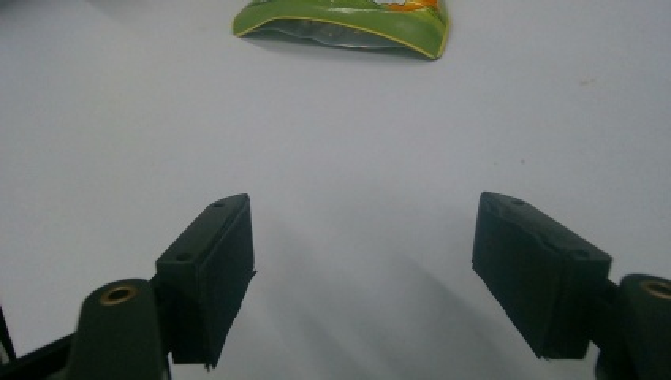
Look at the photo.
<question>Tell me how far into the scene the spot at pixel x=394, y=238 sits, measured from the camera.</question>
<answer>131 mm</answer>
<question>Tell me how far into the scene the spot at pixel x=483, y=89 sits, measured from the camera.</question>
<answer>175 mm</answer>
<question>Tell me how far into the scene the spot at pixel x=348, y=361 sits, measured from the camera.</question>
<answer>108 mm</answer>
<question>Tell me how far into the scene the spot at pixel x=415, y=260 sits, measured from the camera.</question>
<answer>125 mm</answer>
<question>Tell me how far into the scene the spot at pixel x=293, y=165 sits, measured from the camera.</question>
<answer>160 mm</answer>
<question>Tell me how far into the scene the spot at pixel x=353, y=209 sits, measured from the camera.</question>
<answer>141 mm</answer>
